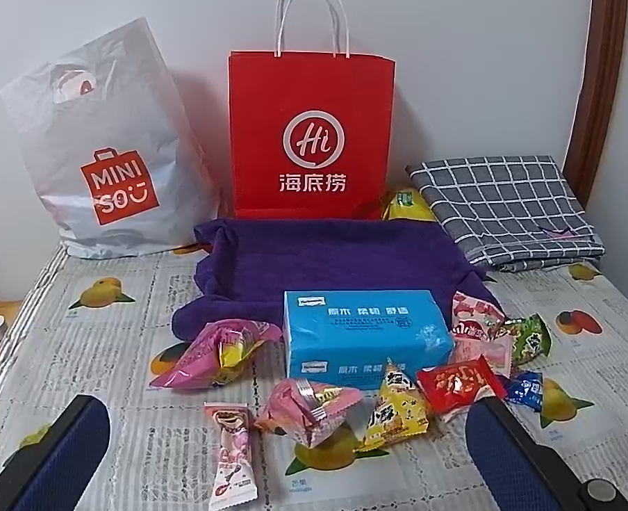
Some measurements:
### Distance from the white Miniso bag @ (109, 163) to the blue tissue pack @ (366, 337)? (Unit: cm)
Close to 39.1 cm.

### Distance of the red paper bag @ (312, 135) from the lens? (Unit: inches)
About 22.5 in.

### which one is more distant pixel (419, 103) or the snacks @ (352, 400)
Pixel (419, 103) is the more distant one.

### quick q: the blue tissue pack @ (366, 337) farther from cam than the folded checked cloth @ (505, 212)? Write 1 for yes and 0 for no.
0

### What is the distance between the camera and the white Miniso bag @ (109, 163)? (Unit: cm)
Somewhere near 50.5 cm.

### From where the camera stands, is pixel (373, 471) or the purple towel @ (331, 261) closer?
Pixel (373, 471) is closer.

